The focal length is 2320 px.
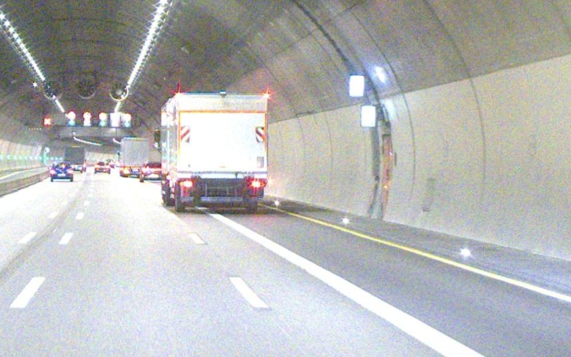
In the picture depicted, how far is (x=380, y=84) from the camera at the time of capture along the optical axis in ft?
191

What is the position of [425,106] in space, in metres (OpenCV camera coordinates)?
(3.22, -1.63, 53.49)

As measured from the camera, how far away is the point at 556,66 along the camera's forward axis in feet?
119

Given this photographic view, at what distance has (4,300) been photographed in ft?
81.0

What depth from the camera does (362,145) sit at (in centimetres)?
7016

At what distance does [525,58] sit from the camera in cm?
3885

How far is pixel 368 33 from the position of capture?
56536 mm

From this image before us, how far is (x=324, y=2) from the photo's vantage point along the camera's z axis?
58.7 meters

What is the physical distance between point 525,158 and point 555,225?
3.72m

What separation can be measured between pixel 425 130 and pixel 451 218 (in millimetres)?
5916

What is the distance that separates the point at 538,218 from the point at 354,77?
2645 cm

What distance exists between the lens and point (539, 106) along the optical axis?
128 feet

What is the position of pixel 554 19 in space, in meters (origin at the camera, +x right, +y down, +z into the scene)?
(4.00, -2.36, 34.87)

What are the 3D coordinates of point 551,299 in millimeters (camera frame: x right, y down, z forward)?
(3065, 1383, 26956)

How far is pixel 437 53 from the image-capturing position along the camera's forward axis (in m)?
47.6
